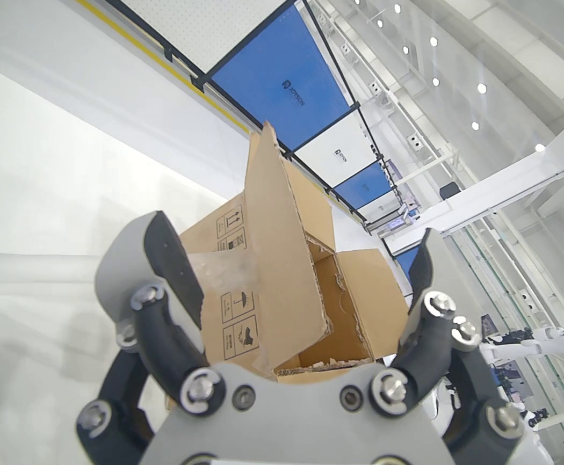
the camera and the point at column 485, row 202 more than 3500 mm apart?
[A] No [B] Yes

B

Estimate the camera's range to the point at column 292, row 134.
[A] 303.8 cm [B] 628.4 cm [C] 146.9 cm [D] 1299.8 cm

A

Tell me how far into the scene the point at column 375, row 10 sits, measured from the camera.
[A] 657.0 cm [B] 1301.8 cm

A

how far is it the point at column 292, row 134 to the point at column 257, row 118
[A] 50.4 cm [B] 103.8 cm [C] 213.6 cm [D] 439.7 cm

A

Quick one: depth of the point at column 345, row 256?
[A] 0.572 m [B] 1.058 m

A

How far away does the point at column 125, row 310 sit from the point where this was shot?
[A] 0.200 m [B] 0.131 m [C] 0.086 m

C

